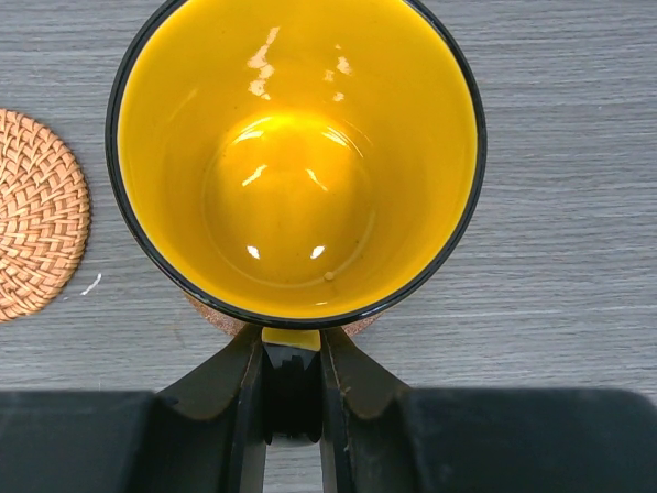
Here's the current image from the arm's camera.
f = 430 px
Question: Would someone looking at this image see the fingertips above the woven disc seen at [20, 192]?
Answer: No

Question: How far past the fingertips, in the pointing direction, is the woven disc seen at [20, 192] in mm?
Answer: 61

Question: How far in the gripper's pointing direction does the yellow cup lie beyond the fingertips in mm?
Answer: 43

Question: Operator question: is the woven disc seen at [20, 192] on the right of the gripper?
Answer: No

